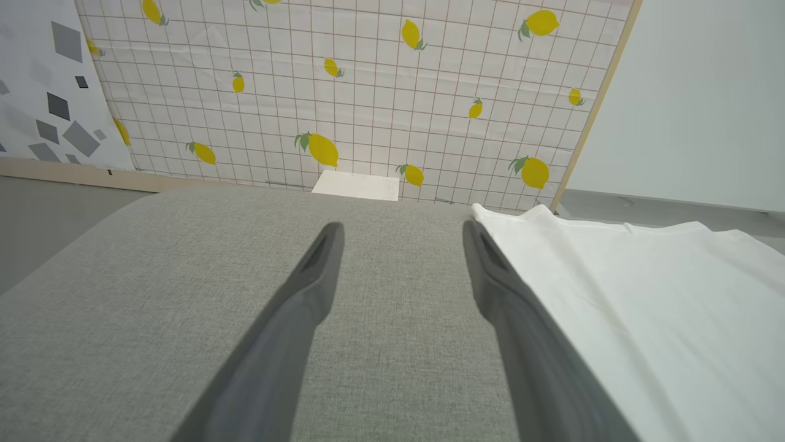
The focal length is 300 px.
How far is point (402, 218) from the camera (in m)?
0.323
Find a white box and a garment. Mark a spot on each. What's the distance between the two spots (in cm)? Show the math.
White box: at (357, 185), depth ≈ 82.1 cm
Garment: at (644, 294), depth ≈ 24.4 cm
Difference in the image plane ≈ 33.5 cm
Depth difference = 82.1 - 24.4 = 57.7 cm
Distance = √(difference in the image plane² + depth difference²) = √(33.5² + 57.7²) = 66.7 cm
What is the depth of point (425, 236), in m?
0.297
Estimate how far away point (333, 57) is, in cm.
70.2
